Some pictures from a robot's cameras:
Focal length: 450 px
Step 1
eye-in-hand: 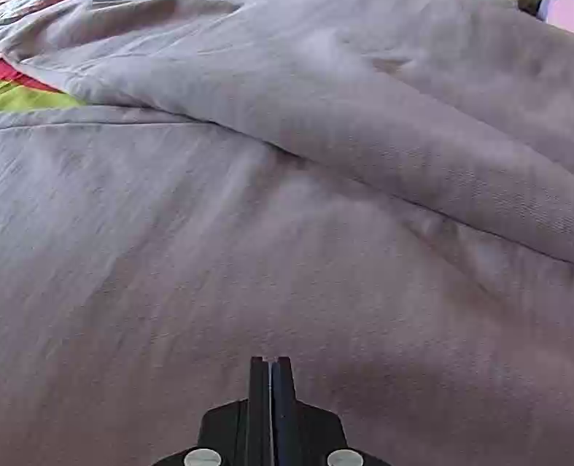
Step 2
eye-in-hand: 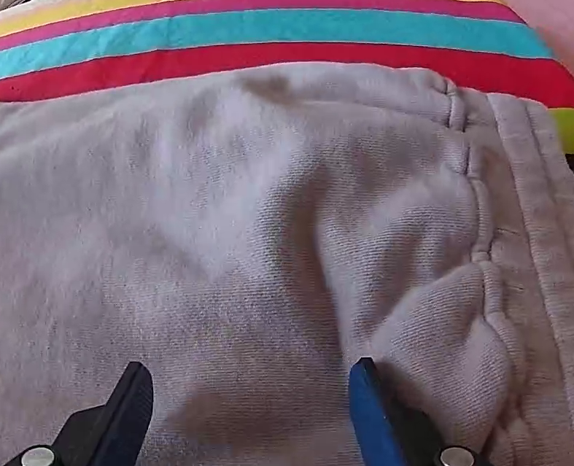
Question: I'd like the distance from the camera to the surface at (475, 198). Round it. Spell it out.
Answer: Fifteen centimetres.

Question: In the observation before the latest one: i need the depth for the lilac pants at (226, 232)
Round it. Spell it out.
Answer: Twenty centimetres.

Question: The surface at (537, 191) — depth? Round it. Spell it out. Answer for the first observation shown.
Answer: Eighteen centimetres.

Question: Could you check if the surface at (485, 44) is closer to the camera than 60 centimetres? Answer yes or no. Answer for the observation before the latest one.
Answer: Yes.

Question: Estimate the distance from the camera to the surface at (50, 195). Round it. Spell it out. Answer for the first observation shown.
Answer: Twenty-four centimetres.

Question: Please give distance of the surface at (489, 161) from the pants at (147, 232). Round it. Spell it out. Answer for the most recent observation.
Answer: Fourteen centimetres.

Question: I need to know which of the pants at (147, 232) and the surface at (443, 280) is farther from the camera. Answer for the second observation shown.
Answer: The pants at (147, 232).

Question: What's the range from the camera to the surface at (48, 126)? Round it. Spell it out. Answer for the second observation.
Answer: Twenty-three centimetres.

